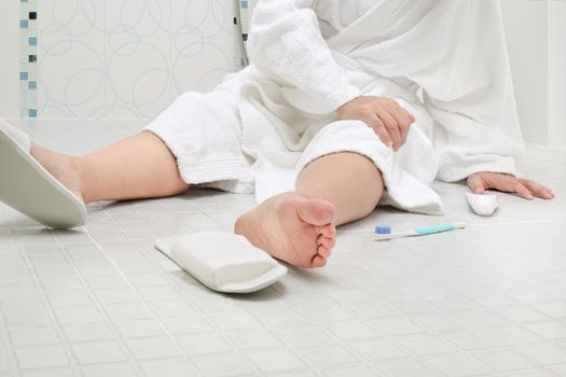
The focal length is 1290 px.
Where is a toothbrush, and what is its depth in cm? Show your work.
Location: (415, 232)
Edge pixels: (375, 235), (465, 226)
Span in pixels = √((465 − 375)² + (235 − 226)²) = 90 px
Real span ≈ 17.2 cm
Distance = focal length × real span ÷ span in pixels = 1290 × 17.2 ÷ 90 = 246.5 cm
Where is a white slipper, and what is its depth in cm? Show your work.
Location: (222, 261)
Edge pixels: (155, 242), (280, 277)
Span in pixels = √((280 − 155)² + (277 − 242)²) = 130 px
Real span ≈ 21.3 cm
Distance = focal length × real span ÷ span in pixels = 1290 × 21.3 ÷ 130 = 211.4 cm
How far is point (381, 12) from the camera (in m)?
2.86
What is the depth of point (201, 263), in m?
2.12
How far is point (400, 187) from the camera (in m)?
2.70
